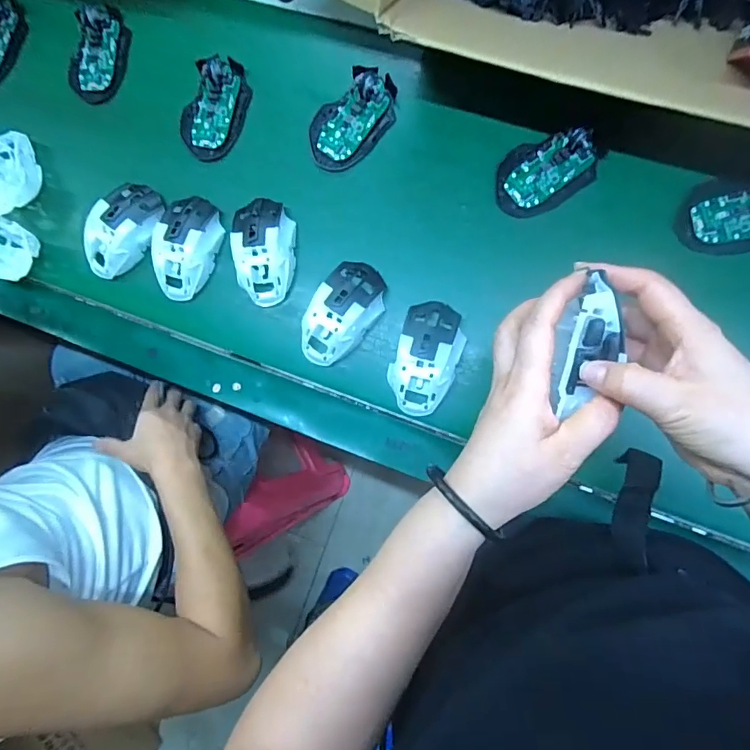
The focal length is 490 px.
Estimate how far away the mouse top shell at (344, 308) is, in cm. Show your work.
Edges: (375, 269), (306, 358)
Physical span: about 12.0 cm
Span in pixels = sqrt((375 - 306)^2 + (358 - 269)^2) = 113 px
Distance from the camera = focal length * physical span / span in pixels = 490 * 12.0 / 113 = 52.0 cm
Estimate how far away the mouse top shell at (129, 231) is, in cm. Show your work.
Edges: (139, 184), (99, 277)
Physical span: about 11.7 cm
Span in pixels = sqrt((139 - 99)^2 + (277 - 184)^2) = 101 px
Distance from the camera = focal length * physical span / span in pixels = 490 * 11.7 / 101 = 56.8 cm
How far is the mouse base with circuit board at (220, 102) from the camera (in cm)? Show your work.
Edges: (229, 56), (202, 161)
Physical span: about 12.5 cm
Span in pixels = sqrt((229 - 202)^2 + (161 - 56)^2) = 108 px
Distance from the camera = focal length * physical span / span in pixels = 490 * 12.5 / 108 = 56.7 cm
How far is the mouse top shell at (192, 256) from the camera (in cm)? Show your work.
Edges: (202, 198), (167, 298)
Physical span: about 12.0 cm
Span in pixels = sqrt((202 - 167)^2 + (298 - 198)^2) = 106 px
Distance from the camera = focal length * physical span / span in pixels = 490 * 12.0 / 106 = 55.5 cm
